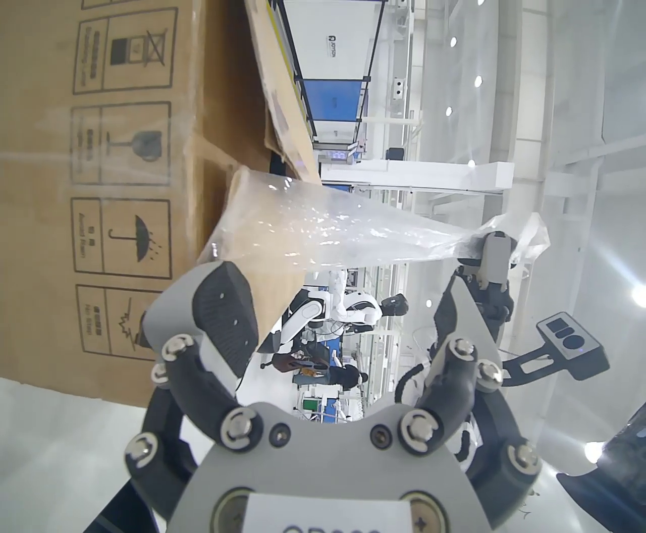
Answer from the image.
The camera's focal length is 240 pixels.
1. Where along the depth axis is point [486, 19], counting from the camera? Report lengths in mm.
~6172 millimeters
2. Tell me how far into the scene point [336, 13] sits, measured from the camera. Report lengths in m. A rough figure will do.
~2.32 meters
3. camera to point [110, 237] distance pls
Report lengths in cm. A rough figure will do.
~10 centimeters
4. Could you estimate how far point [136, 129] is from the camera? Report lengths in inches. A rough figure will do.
~4 inches
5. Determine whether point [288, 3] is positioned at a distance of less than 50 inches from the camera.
no
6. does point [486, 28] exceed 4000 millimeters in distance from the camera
yes
